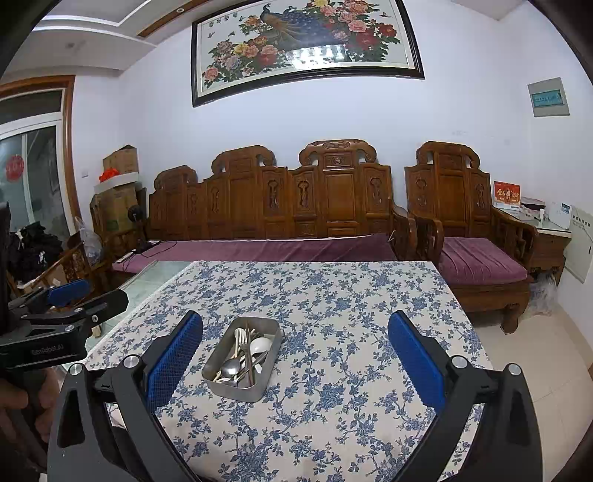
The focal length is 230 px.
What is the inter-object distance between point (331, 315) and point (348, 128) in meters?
1.287

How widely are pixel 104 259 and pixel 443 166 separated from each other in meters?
2.779

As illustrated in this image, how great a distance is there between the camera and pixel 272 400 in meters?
0.369

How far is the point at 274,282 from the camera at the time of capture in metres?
0.805

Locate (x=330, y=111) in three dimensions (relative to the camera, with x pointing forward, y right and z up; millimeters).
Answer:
(1349, 239, 955)

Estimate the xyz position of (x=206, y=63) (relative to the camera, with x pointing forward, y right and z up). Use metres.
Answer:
(1.335, -0.746, 1.569)

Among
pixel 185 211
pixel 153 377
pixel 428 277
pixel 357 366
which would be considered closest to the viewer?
pixel 153 377

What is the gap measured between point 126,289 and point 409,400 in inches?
44.03

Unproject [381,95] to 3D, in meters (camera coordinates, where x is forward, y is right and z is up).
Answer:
(1.216, 0.592, 1.057)

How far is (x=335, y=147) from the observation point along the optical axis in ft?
4.627

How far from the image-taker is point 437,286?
65.0cm

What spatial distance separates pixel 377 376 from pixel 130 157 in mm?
2583

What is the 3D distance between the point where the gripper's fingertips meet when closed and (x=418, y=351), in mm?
71

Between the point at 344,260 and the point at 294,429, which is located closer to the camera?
the point at 294,429

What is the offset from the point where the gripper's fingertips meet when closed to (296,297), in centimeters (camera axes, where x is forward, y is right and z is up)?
(57.4, 0.3, -11.2)

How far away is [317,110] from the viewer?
136.7 cm

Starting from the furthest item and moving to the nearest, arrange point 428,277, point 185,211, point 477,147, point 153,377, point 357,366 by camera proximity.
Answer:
point 185,211 > point 477,147 > point 428,277 > point 357,366 > point 153,377

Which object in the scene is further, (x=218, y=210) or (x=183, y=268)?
(x=218, y=210)

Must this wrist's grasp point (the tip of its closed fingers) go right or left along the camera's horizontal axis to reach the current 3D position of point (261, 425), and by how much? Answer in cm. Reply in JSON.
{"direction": "left", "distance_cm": 6.1}

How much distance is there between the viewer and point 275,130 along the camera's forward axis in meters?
1.482

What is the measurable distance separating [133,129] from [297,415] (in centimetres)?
271.9

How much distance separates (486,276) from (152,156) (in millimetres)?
2707

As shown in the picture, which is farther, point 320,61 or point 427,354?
point 320,61

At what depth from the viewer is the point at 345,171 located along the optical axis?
56.54 inches

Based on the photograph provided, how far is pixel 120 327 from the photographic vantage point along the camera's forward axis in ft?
1.878

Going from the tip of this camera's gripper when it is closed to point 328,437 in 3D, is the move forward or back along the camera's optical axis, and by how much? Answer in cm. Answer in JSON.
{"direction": "forward", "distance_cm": 15.5}

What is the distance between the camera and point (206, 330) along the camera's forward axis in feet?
1.899
